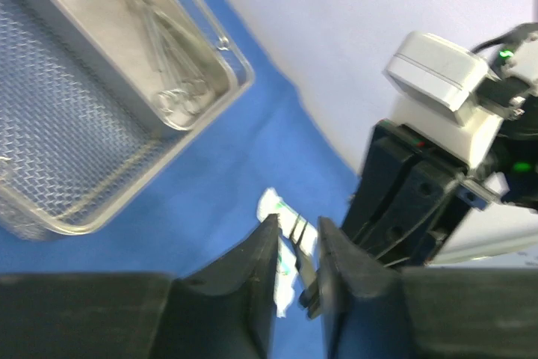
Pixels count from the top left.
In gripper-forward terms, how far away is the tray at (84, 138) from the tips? 15.8 centimetres.
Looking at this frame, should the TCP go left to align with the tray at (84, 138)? Yes.
